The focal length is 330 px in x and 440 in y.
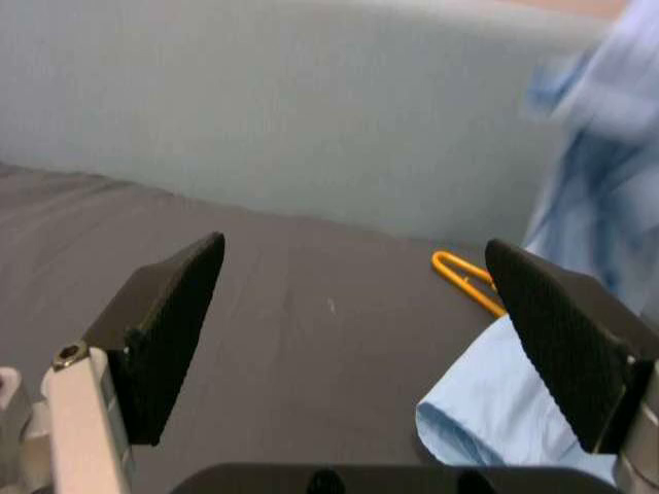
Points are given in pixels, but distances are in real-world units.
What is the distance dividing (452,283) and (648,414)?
1.763 feet

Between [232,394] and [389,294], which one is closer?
[232,394]

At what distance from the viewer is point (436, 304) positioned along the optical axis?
53.4 cm

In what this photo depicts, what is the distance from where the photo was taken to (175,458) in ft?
1.005

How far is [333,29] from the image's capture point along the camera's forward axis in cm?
64.2

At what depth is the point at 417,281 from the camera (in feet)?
1.882

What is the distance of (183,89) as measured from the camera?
0.698 meters

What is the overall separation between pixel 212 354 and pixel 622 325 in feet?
1.284

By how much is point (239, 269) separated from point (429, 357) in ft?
0.991

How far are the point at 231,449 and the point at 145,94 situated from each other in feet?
2.050

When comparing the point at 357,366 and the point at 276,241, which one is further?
the point at 276,241

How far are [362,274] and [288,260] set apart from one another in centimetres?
12.7

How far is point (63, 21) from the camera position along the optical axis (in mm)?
679

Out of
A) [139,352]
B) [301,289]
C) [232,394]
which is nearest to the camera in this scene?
[139,352]

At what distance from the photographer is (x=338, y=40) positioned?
0.647 meters

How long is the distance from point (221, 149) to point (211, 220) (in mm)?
150

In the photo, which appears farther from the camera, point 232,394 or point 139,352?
point 232,394

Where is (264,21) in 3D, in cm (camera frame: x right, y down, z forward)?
(-12.2, -33.5, 64.9)

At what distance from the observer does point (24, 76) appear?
70.9 cm

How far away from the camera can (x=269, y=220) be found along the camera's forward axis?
26.45 inches

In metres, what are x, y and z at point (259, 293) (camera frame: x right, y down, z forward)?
(-0.098, 0.050, 0.496)

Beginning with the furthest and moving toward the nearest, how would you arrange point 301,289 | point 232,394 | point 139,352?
point 301,289 → point 232,394 → point 139,352

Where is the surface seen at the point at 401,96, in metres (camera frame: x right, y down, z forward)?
(0.150, -0.230, 0.666)
